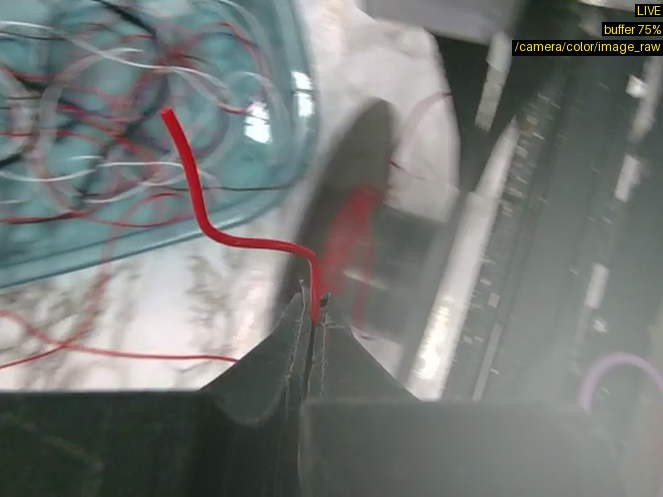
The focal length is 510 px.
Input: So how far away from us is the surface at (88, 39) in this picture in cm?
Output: Approx. 42.3 centimeters.
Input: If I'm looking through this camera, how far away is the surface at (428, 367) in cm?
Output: Approx. 42.0 centimeters.
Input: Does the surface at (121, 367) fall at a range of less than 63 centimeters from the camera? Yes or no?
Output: Yes.
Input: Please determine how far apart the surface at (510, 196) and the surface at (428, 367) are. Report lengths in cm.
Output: Approx. 16.3 centimeters.
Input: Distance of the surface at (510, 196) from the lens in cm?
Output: Approx. 43.2 centimeters.
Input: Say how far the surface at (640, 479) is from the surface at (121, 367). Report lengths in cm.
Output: Approx. 44.4 centimeters.
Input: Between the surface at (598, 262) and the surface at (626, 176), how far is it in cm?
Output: Approx. 7.7 centimeters.
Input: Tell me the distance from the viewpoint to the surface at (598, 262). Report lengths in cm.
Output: Approx. 42.0 centimeters.
